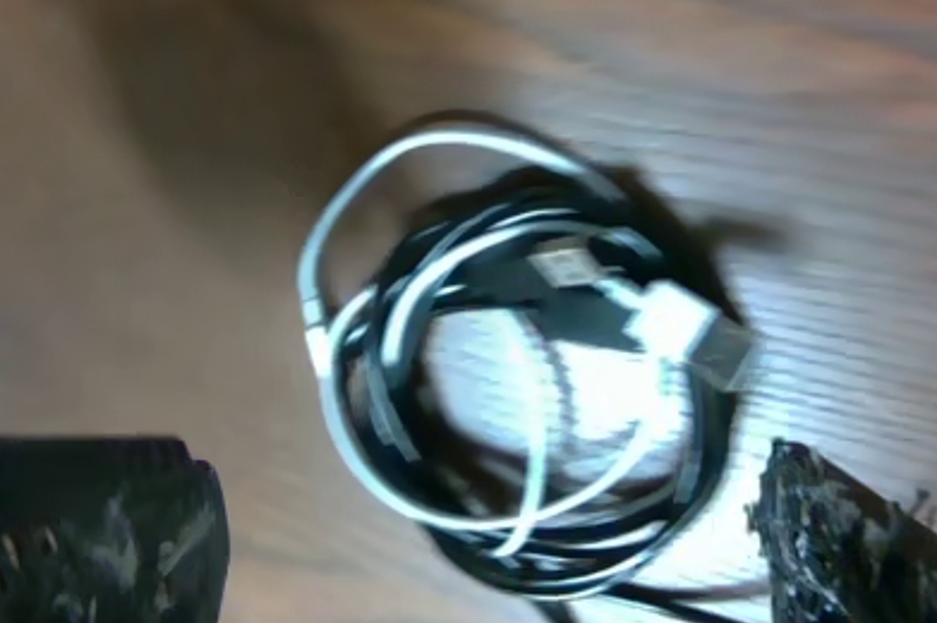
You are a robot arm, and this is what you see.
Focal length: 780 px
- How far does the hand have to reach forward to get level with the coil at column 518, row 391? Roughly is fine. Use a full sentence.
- Along the gripper's pointing direction, the coil at column 518, row 391 lies ahead of the fingertips by 4 in.
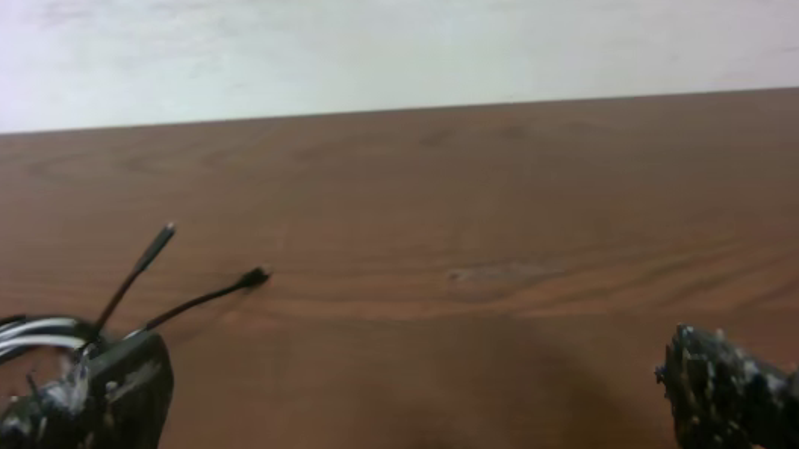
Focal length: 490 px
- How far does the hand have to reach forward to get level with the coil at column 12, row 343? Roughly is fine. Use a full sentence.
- Along the gripper's pointing direction, the coil at column 12, row 343 lies ahead of the fingertips by 7 in.
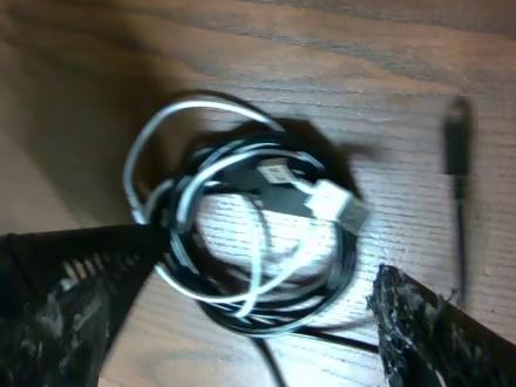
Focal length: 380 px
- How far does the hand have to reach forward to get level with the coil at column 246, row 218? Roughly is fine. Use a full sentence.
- Along the gripper's pointing direction, the coil at column 246, row 218 lies ahead of the fingertips by 4 in.
